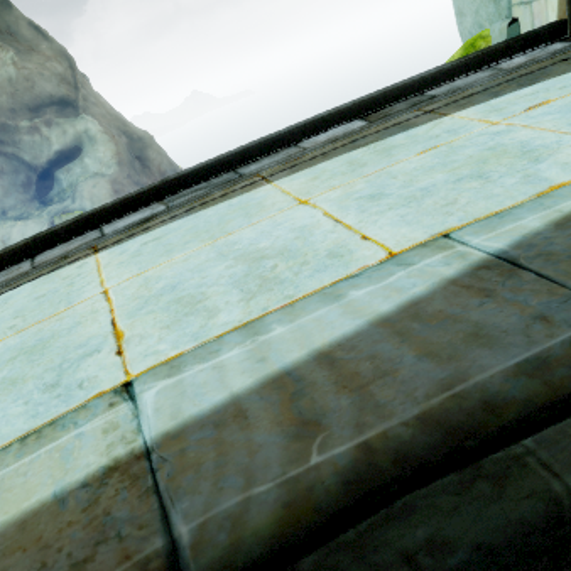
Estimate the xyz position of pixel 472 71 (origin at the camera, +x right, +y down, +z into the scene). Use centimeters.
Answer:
(126, -140, 391)

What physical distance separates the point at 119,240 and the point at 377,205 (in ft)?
5.28

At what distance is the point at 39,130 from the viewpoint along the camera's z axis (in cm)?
3995

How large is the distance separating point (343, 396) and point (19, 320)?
5.69 ft

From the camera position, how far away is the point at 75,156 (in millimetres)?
40706

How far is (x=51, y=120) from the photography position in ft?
133

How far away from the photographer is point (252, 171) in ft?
11.3

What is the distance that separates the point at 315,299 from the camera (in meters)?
1.31

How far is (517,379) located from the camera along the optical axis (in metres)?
0.77

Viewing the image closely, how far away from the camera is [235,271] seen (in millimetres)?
1745

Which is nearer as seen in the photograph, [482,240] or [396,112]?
[482,240]

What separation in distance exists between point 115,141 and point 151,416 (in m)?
42.2

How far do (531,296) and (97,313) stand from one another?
1413mm

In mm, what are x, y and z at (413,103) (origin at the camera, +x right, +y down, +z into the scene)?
(794, -1090, 3571)

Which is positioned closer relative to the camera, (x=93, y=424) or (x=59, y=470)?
(x=59, y=470)

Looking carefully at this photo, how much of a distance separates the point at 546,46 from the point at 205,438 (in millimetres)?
3754

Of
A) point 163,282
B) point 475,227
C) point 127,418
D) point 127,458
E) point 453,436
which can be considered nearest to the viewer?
point 453,436

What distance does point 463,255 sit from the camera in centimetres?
124

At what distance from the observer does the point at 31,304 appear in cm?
235

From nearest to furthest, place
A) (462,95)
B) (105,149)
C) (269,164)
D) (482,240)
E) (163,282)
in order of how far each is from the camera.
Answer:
(482,240) < (163,282) < (462,95) < (269,164) < (105,149)

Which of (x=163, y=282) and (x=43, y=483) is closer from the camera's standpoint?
(x=43, y=483)

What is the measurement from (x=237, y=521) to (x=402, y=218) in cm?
113

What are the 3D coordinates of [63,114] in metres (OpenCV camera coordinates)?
(-15.66, -11.70, 41.09)
